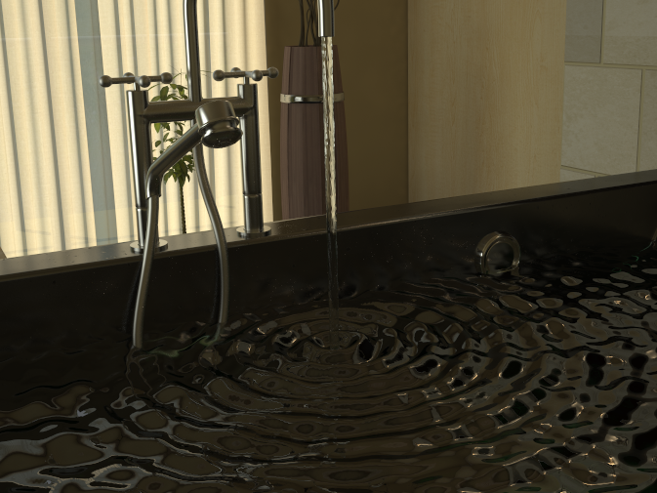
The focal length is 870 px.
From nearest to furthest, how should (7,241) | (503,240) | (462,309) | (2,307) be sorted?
(2,307), (462,309), (503,240), (7,241)

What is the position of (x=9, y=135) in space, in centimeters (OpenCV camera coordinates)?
(-116, -41, 317)

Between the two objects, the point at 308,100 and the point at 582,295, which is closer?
the point at 582,295

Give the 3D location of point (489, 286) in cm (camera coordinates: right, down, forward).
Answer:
(27, 7, 142)

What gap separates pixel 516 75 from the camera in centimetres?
322

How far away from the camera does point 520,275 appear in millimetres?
1458

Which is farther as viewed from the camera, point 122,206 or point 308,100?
point 122,206

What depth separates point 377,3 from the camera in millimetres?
3753

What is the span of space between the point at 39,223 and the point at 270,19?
1228mm

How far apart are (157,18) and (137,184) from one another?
7.38 feet

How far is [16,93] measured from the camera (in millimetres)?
3127

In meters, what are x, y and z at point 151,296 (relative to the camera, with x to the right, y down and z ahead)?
(-0.25, 0.07, 1.24)

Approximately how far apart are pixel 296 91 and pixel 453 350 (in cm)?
185

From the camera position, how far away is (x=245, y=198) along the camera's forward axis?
131 cm

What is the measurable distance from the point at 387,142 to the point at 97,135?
4.28 feet

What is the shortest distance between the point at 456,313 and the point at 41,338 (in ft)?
1.93

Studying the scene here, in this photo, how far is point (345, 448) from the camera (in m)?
0.90

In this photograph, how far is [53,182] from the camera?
10.8 feet

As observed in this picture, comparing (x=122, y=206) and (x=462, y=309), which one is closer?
(x=462, y=309)

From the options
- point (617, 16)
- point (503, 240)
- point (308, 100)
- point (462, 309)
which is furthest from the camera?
point (308, 100)

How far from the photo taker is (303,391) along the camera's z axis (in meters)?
1.04

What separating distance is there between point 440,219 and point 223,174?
2245mm

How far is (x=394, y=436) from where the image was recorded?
3.00 feet
